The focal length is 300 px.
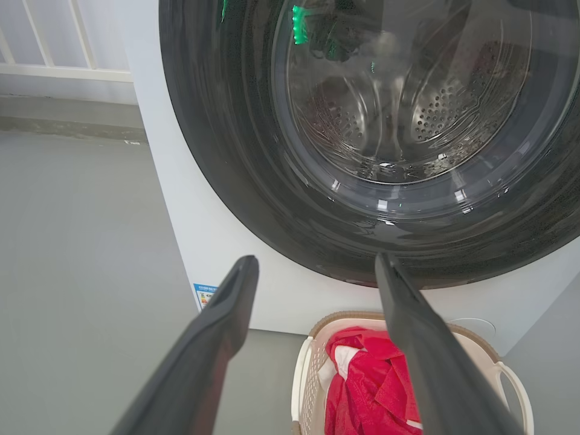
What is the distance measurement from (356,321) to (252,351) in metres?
0.211

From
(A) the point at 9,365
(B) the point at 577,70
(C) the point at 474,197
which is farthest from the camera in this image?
(A) the point at 9,365

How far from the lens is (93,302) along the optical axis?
2.035 ft

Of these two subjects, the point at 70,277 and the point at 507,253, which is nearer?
the point at 507,253

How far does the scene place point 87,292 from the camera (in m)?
0.637

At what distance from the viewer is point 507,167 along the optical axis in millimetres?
338

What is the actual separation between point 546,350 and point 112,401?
87.3 cm

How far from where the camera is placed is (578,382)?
0.524m

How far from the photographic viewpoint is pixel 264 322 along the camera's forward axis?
0.563 meters

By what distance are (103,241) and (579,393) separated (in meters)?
1.114

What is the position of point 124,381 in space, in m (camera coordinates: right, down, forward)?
(-0.276, 0.274, 0.506)

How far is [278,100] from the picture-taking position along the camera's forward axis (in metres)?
0.336

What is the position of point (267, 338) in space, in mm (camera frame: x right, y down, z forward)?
(-43, 238, 579)

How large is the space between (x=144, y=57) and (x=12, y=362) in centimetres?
55.4

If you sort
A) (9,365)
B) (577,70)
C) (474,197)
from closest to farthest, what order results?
(577,70) < (474,197) < (9,365)

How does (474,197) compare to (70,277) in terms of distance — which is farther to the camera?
(70,277)

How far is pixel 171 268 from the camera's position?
69.9 centimetres

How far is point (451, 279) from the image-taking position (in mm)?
381

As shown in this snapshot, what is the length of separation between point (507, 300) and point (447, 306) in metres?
0.091

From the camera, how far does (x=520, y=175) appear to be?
0.333m

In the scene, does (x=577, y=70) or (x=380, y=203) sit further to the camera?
(x=380, y=203)

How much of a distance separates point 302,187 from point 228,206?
0.097m

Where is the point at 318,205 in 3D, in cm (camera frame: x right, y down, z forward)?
(3.9, -1.7, 40.1)
